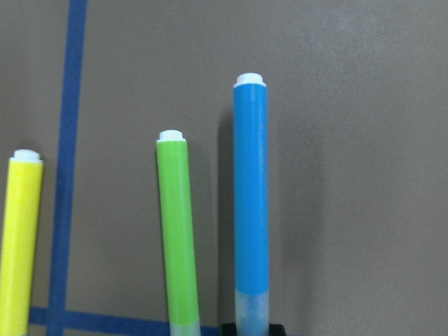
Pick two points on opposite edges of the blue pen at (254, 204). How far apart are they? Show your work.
Physical size ≈ 1.5 cm
Edge pixels: (234, 204), (267, 204)
Apparent size = 267 - 234 = 33 px
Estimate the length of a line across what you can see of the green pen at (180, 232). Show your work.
Physical size ≈ 1.5 cm
Edge pixels: (163, 234), (192, 232)
Apparent size = √((192 - 163)² + (234 - 232)²) = 29 px
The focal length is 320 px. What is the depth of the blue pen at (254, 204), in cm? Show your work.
Depth = focal length × physical size / apparent size = 320 × 1.5 / 33 = 14.5 cm
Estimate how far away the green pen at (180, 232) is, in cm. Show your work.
Depth = focal length × physical size / apparent size = 320 × 1.5 / 29 = 16.6 cm
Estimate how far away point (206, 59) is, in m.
0.176
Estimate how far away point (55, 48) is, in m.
0.181
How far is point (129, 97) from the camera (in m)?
0.178
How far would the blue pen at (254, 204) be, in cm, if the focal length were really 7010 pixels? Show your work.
Depth = focal length × physical size / apparent size = 7010 × 1.5 / 33 = 318.6 cm
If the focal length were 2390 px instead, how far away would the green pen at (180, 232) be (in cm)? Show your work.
Depth = focal length × physical size / apparent size = 2390 × 1.5 / 29 = 123.6 cm
